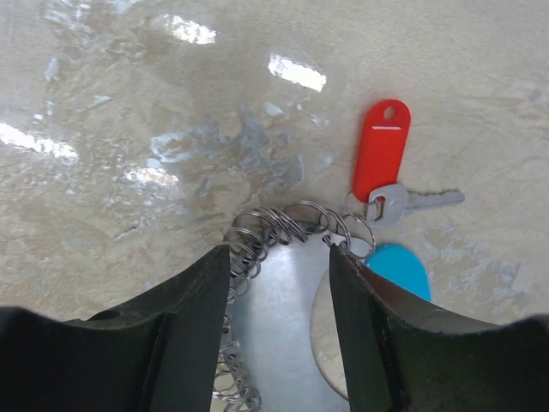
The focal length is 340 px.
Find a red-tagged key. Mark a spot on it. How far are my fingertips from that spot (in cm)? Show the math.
Where the fingertips would meet: at (278, 251), depth ≈ 14.9 cm
Red-tagged key: at (386, 129), depth ≈ 14.7 cm
Ahead = object depth − fingertip depth = 14.7 − 14.9 = -0.2 cm
Right of the fingertips ≈ 4.7 cm
Down from the fingertips ≈ -5.4 cm
Total distance = √(ahead² + right² + down²) = √((-0.2)² + 4.7² + (-5.4)²) = 7.2 cm
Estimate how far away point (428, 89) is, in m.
0.15
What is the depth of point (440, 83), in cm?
14.8
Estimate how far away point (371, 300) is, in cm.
8.5
